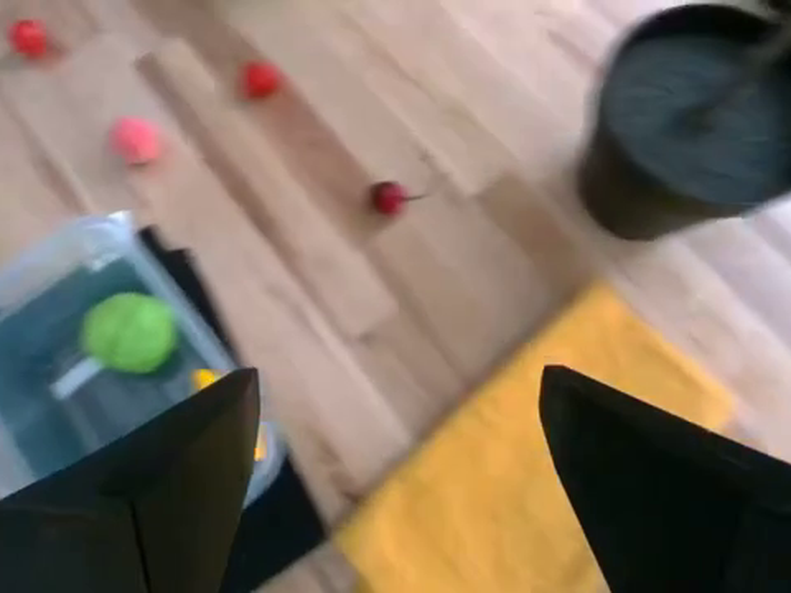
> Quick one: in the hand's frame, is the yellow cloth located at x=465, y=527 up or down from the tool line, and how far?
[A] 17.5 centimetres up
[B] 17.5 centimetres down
[B]
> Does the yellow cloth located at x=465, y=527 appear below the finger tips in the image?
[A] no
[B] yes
[B]
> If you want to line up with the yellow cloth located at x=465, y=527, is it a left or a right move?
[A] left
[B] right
[B]
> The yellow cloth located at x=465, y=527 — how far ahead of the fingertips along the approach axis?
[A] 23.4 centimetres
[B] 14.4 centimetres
[B]
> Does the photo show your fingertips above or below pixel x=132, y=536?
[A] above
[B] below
[A]
